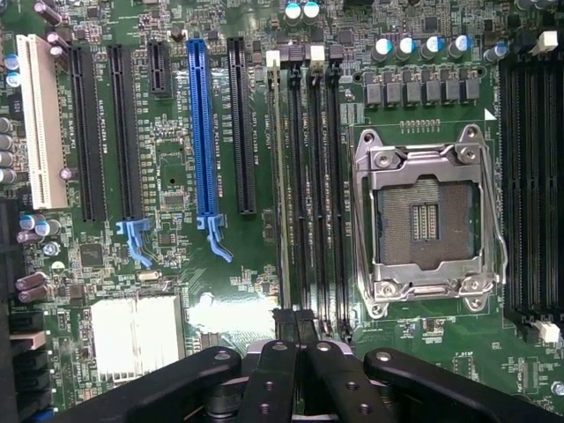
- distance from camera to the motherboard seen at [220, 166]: 19 centimeters
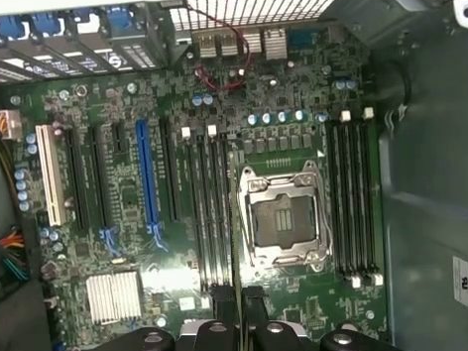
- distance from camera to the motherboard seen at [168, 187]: 34 centimeters
